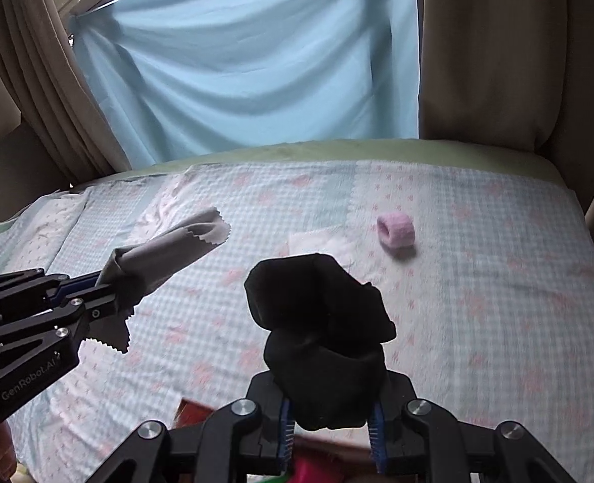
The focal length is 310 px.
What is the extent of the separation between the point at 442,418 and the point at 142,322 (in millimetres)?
619

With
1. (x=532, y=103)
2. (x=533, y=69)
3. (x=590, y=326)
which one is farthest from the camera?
(x=532, y=103)

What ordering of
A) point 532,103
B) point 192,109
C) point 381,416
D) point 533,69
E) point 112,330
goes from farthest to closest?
1. point 192,109
2. point 532,103
3. point 533,69
4. point 112,330
5. point 381,416

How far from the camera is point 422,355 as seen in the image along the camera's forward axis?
0.399 metres

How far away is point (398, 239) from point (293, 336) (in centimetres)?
44.0

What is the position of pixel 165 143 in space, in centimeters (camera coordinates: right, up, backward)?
(-57.5, 42.8, -121.0)

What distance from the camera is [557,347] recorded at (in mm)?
328

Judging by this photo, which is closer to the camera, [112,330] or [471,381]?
[112,330]

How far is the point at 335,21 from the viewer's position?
73.3cm

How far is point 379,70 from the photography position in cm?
82.5

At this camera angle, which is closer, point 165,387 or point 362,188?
point 165,387

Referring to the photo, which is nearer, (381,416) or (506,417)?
(381,416)

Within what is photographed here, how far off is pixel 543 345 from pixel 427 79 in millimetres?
645

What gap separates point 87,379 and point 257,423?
653mm

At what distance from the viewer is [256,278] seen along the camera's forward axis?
104 mm

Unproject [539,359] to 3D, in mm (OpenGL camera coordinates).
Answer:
(358, -169, -328)

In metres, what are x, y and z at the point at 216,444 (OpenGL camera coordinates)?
(-0.022, -0.050, -0.064)

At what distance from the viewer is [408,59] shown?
2.514ft

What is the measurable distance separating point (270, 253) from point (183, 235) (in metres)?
0.432

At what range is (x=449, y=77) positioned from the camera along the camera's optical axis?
1.969 feet

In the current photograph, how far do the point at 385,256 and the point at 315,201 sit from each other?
20.9 cm

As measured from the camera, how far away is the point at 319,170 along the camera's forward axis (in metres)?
0.723

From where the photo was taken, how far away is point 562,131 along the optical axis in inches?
21.04
